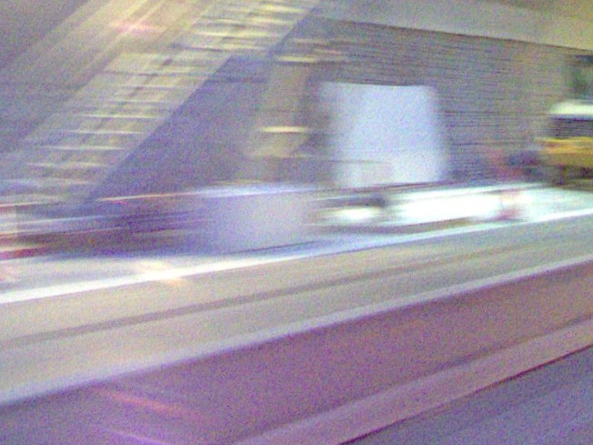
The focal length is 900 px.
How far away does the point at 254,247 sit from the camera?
992 centimetres

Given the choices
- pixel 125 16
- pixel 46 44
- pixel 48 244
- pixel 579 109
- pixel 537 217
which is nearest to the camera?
pixel 48 244

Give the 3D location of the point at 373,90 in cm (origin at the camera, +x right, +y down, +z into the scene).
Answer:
(138, -238, 1742)

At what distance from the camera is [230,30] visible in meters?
11.9

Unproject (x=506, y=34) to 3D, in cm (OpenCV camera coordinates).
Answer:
(459, -411, 2136)

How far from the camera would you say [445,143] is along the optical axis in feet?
63.8

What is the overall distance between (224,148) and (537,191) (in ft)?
22.9

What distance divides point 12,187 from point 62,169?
1241 millimetres

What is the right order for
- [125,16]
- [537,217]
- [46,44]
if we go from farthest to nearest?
[537,217], [125,16], [46,44]

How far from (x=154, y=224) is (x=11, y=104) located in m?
3.17

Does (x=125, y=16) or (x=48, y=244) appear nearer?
(x=48, y=244)

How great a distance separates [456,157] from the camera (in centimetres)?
2020

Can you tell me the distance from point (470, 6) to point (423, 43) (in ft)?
4.97

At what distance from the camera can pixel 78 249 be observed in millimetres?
9186

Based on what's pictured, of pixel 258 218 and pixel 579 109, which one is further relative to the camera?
pixel 579 109

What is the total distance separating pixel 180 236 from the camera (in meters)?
10.6

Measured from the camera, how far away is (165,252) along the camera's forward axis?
9.36m

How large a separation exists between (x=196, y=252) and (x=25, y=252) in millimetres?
1765

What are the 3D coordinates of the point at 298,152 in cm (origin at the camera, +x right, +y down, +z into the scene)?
(1, -117, 1606)

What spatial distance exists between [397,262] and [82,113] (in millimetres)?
3939

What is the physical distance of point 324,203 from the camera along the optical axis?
12320 mm

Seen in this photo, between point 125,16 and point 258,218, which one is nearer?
point 258,218

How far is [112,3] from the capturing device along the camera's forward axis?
40.3 feet
